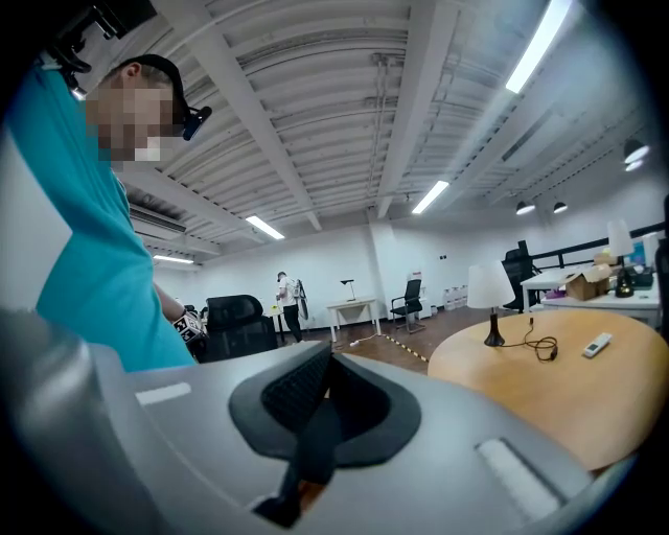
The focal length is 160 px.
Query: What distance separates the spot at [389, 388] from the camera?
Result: 5.5 centimeters.
